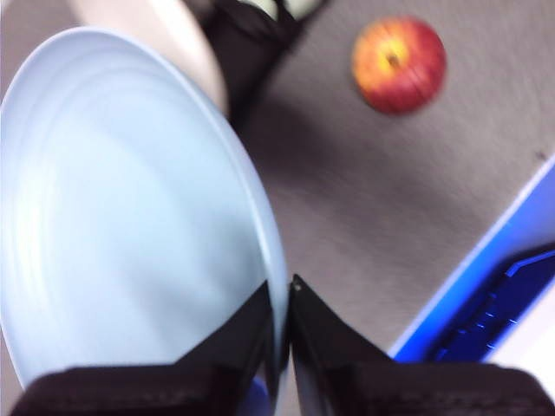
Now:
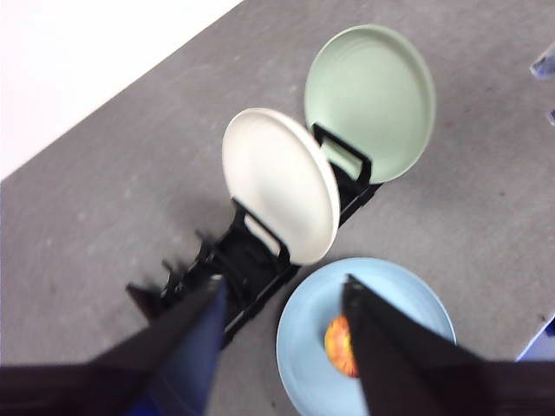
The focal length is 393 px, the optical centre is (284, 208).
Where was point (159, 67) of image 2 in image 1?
out of view
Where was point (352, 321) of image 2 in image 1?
on the gripper
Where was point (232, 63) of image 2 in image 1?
out of view
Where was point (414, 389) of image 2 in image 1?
on the gripper
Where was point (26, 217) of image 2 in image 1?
out of view
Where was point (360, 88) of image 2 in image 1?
out of view
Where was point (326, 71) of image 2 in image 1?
out of view
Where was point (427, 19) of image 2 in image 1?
out of view
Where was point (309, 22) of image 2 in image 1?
out of view
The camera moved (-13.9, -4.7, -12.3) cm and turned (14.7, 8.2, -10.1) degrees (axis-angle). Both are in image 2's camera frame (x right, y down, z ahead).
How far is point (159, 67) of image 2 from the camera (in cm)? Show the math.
Match in image 1: out of view, so can't triangulate
Depth ≈ 81.5 cm
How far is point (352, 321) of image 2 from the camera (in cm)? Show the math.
Match in image 1: it moves with the camera, so can't triangulate
Depth ≈ 11.6 cm
